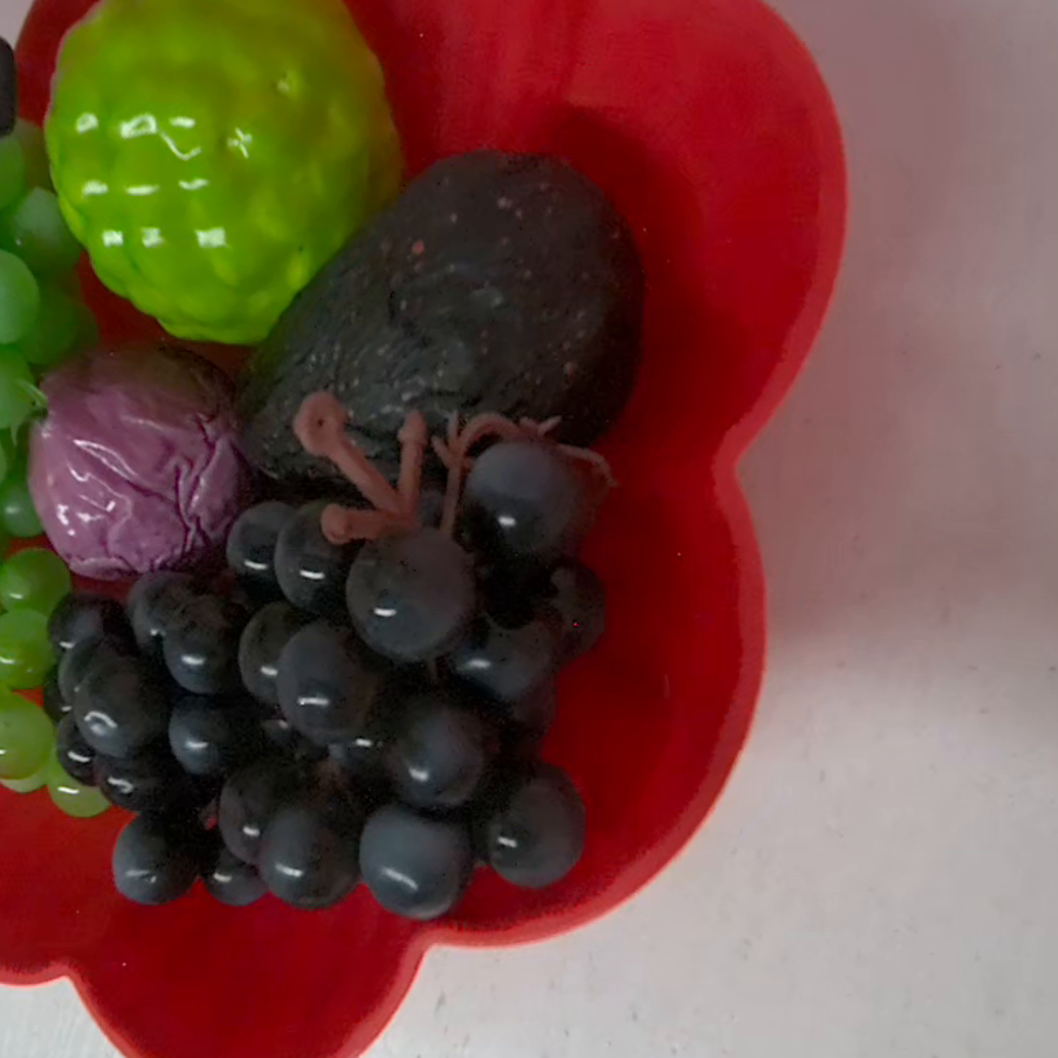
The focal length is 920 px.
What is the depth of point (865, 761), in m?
0.175
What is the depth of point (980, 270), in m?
0.174
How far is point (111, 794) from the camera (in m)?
0.197
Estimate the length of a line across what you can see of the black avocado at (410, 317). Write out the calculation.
True span: about 7.9 cm
Endpoints: (266, 342), (642, 279)
Span in pixels = sqrt((642 - 266)^2 + (342 - 279)^2) = 381 px
